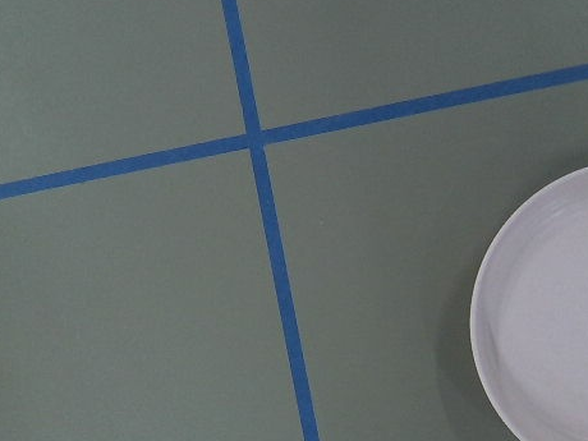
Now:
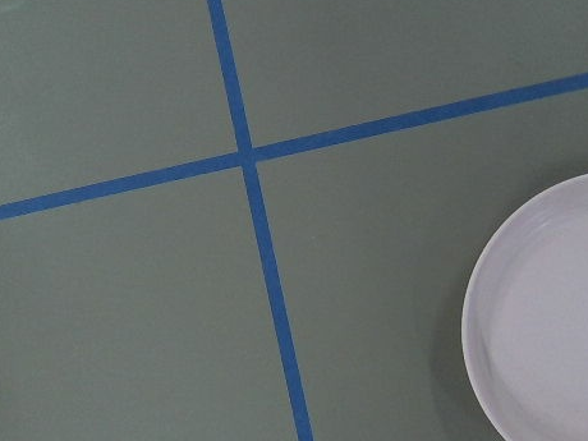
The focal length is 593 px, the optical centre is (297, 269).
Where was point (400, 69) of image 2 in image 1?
[413, 54]
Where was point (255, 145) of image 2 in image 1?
[263, 127]
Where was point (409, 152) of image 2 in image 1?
[420, 138]
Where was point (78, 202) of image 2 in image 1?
[82, 182]
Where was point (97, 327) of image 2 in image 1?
[99, 310]
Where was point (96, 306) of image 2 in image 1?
[99, 288]
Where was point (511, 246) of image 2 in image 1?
[522, 235]
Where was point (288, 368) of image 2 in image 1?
[292, 355]
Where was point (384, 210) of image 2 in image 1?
[393, 196]
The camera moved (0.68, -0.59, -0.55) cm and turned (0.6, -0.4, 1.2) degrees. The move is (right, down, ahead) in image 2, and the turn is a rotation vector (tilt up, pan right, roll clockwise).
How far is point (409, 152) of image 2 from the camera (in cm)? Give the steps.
Match in image 1: (420, 138)
Lens distortion: small
Without the rotation = (420, 138) rotated by (-0.6, 0.4, -1.2) degrees = (421, 142)
Disparity in x = 421 - 409 = 12 px
Pixels from centre = 421 - 297 = 124 px
Depth = (focal length * move right - pixels from centre * move ahead) / disparity = (593 * 0.68 - 124 * (-0.55)) / 12 = (403.24 - (-68.2)) / 12 = 471.44 / 12 = 39.3 cm
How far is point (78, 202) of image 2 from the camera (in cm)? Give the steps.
Match in image 1: (82, 182)
Lens distortion: small
Without the rotation = (82, 182) rotated by (-0.6, 0.4, -1.2) degrees = (85, 193)
Disparity in y = 193 - 202 = -9 px, too small to triangulate
Estimated depth: about 41.4 cm
